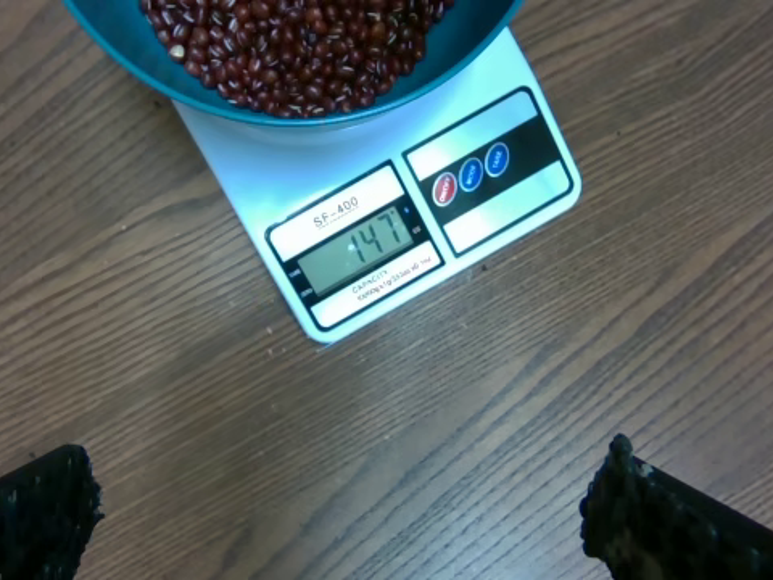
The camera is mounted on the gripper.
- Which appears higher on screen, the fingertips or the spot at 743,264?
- The spot at 743,264.
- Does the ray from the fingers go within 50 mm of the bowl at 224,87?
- No.
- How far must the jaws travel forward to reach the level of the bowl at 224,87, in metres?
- About 0.150 m.
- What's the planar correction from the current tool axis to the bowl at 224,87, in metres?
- 0.050 m to the left; 0.054 m up.
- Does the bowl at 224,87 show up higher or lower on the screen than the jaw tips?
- Higher.
